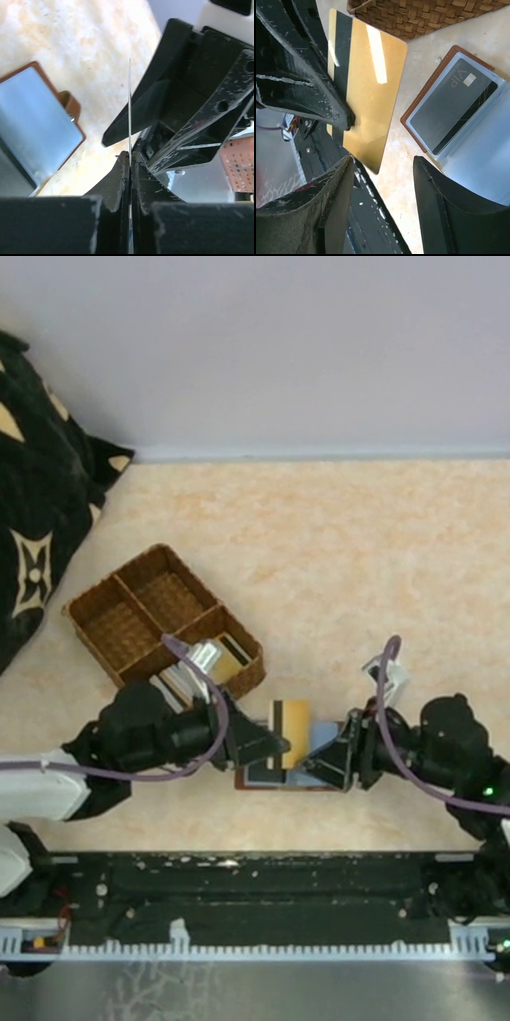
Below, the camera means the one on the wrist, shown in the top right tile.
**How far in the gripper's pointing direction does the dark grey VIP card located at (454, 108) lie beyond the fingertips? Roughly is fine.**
About 7 centimetres

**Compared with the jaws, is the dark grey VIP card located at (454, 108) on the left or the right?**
Right

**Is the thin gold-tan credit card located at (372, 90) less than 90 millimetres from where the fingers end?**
Yes

